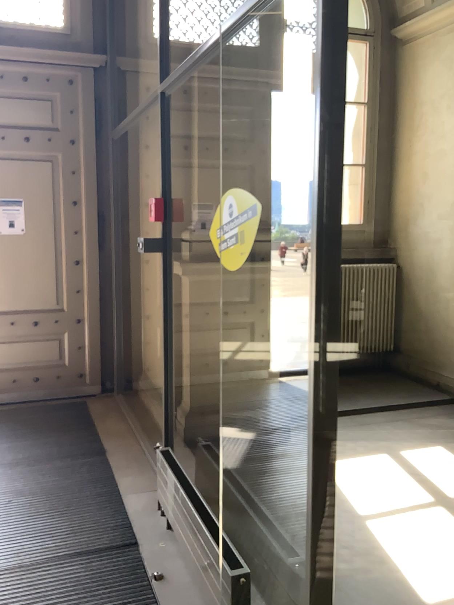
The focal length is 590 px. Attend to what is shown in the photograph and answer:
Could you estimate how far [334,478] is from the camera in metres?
3.61

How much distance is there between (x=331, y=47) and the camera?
1.50m

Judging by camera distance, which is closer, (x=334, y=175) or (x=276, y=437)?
(x=334, y=175)

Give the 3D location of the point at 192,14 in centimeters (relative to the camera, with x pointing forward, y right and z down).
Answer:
(410, -25, -204)

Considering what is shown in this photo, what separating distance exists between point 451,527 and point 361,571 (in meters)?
0.69

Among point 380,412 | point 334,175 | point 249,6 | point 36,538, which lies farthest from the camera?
point 380,412

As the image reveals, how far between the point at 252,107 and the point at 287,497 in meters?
2.67

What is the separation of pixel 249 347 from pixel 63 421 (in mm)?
1577

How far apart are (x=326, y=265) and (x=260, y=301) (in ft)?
9.01

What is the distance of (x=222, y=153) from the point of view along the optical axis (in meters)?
4.21

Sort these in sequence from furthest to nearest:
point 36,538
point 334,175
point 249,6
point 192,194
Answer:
point 192,194 > point 36,538 > point 249,6 > point 334,175

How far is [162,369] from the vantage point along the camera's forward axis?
3.47m

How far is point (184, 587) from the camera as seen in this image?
2558mm

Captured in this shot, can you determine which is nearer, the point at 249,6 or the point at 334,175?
the point at 334,175

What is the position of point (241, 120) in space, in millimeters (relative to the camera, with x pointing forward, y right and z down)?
(4209, 104, -1315)

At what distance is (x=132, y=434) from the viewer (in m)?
4.43

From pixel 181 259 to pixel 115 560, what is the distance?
6.84 ft

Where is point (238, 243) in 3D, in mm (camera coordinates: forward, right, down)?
(2212, 44, -223)

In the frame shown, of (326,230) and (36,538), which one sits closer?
(326,230)

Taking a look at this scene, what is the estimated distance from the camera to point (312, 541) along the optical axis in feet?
5.80

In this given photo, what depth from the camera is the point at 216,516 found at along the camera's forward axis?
7.69ft

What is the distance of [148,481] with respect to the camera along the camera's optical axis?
11.7ft

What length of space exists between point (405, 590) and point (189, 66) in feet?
8.24
